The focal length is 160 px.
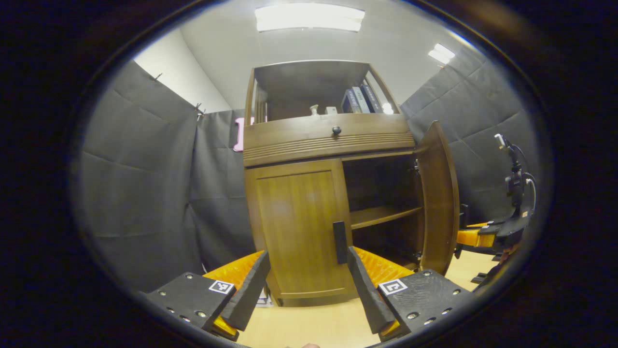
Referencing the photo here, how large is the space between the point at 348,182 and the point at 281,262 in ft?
0.859

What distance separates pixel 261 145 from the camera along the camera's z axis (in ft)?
0.695

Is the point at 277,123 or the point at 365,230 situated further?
the point at 365,230

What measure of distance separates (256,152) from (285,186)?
6.9 cm

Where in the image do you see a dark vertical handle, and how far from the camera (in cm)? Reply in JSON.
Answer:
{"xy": [339, 235], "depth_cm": 18.9}

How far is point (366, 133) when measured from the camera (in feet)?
0.729

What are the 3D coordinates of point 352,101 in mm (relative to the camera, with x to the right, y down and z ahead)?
(103, -195, 313)

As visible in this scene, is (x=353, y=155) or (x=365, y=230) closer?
(x=353, y=155)

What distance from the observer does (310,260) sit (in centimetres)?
19.3

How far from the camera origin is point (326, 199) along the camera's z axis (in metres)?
0.206

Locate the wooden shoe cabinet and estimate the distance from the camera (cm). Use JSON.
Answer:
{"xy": [328, 140], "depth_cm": 21.7}

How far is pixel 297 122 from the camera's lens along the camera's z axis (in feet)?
0.727

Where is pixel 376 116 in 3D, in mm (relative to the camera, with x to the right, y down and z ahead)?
(119, -114, 231)

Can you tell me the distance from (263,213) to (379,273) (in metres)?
0.160

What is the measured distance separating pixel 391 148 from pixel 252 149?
0.703 feet

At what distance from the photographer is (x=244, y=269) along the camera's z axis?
0.090m

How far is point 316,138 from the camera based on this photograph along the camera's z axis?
0.710ft

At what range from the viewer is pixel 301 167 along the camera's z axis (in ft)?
0.681

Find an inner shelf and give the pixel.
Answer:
(384,215)

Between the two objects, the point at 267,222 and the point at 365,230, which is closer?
the point at 267,222
